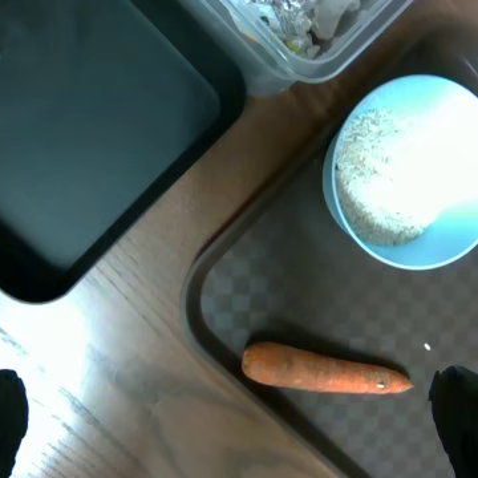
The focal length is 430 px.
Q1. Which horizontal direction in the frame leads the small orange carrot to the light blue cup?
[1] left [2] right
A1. [2]

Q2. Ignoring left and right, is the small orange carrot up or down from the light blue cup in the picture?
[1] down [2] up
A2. [1]

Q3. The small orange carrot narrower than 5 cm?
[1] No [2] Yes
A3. [2]

